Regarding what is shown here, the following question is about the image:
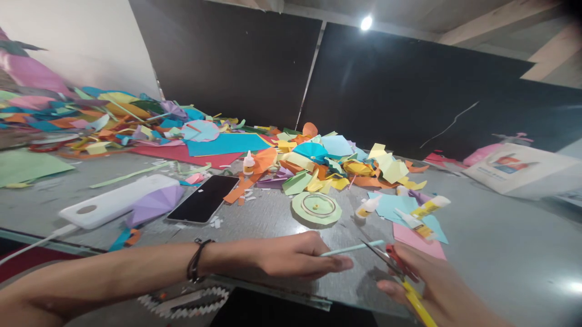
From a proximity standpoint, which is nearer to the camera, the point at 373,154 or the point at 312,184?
the point at 312,184

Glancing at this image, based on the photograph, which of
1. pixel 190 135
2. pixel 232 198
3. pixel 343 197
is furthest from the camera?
pixel 190 135

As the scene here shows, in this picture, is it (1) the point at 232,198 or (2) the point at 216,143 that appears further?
(2) the point at 216,143

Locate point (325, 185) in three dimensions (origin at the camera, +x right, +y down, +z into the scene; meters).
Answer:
(0.080, 0.091, 0.428)

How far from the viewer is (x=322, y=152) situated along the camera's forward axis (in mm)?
522

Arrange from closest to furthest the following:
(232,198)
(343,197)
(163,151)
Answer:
(232,198) < (343,197) < (163,151)

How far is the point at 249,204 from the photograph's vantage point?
1.138 ft

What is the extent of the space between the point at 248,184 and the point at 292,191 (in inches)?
4.94

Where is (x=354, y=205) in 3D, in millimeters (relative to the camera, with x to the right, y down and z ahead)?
(160, 166, 414)

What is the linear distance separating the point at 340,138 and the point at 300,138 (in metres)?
0.175

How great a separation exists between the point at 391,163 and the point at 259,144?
0.557m

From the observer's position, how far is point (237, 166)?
481 millimetres

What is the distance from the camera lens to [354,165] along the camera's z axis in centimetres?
51.2

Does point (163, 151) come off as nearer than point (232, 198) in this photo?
No

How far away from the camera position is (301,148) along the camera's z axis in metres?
0.499

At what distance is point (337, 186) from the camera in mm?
474

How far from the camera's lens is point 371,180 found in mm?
508

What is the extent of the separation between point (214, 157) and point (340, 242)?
0.491 metres

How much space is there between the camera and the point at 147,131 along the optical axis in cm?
50.2

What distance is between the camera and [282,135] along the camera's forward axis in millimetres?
742

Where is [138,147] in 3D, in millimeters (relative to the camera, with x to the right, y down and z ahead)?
(-528, -62, 486)

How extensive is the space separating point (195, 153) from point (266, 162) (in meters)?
0.283

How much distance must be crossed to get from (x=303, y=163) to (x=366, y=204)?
0.239 meters
